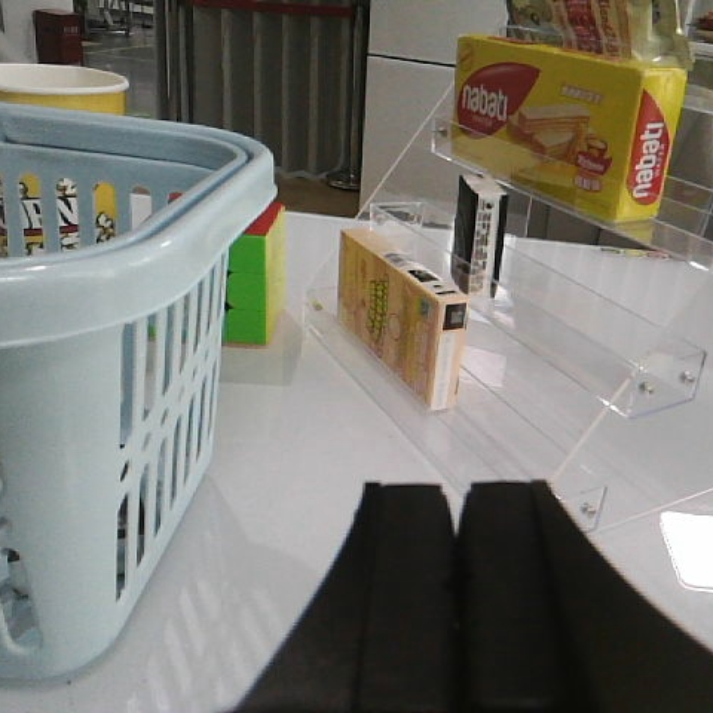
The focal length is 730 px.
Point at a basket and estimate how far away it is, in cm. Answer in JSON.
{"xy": [107, 284], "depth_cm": 20.5}
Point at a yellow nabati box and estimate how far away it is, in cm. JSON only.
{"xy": [574, 121], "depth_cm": 46.9}
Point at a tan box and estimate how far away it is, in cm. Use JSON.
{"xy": [404, 312], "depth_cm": 51.0}
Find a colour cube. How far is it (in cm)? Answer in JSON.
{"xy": [256, 274], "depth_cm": 54.0}
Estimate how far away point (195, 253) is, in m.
0.24
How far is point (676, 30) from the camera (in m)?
0.48
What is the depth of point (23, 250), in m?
0.40
